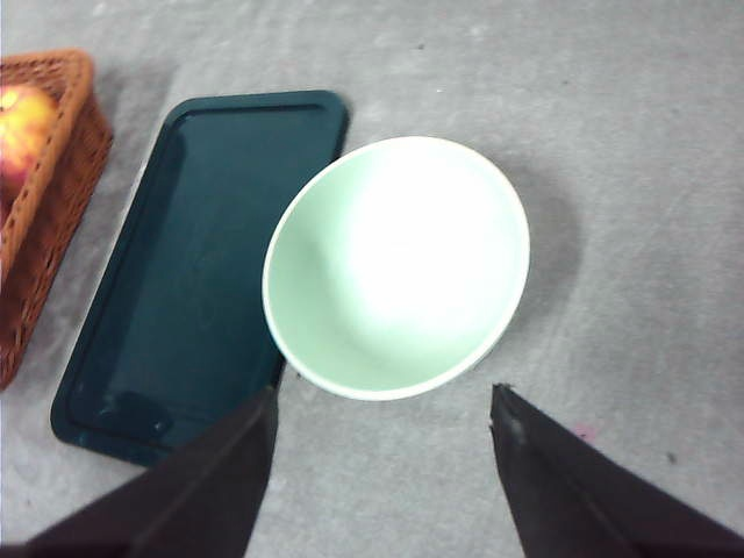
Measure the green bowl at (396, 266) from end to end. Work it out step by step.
Physical size ~ 13.7 cm
Opposite edges: (264, 268), (527, 268)
Size in the image = 527 - 264 = 263 px
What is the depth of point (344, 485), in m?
0.281
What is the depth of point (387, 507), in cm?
26.9
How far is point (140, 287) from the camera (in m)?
0.376
